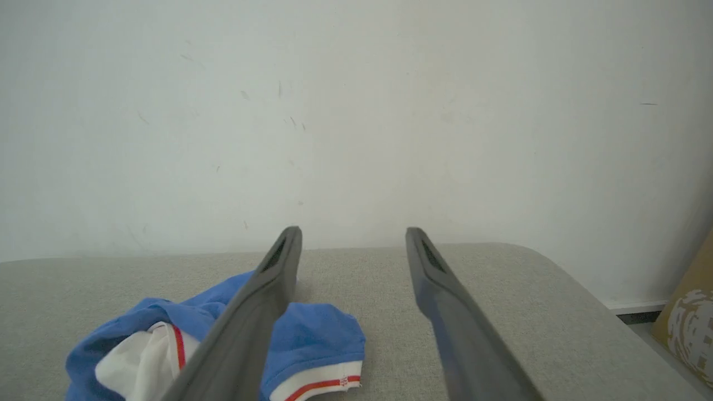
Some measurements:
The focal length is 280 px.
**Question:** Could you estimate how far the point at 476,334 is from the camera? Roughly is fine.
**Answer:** 6 cm, roughly.

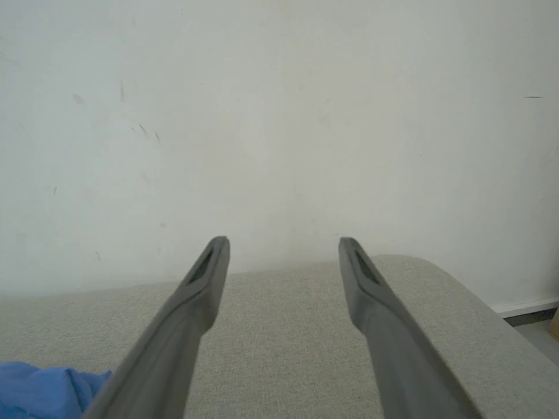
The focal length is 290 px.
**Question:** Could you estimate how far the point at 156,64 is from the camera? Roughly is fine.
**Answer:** 39 cm, roughly.

